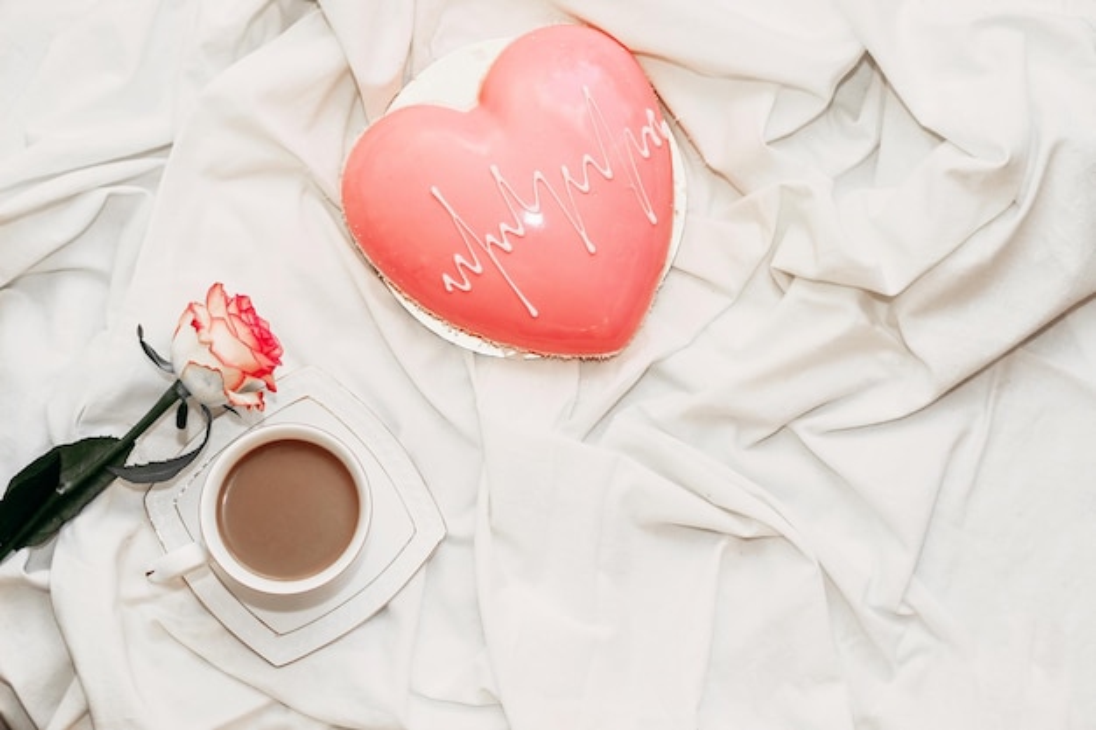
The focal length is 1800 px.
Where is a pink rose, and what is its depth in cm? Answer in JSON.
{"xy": [224, 350], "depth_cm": 92.1}
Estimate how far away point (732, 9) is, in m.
1.048
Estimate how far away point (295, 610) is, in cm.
101.4
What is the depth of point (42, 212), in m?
1.049
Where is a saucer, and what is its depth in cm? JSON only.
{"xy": [380, 550], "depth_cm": 102.6}
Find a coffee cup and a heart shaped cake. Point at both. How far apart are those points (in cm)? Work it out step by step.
Coffee cup: pixel (279, 513), depth ~ 98.6 cm
Heart shaped cake: pixel (524, 200), depth ~ 98.9 cm
Gap in the image plane ~ 21.8 cm
Depth gap = 98.9 - 98.6 = 0.3 cm
Straight-line distance = sqrt(gap in the image plane**2 + depth gap**2) = sqrt(21.8**2 + 0.3**2) = 21.8 cm
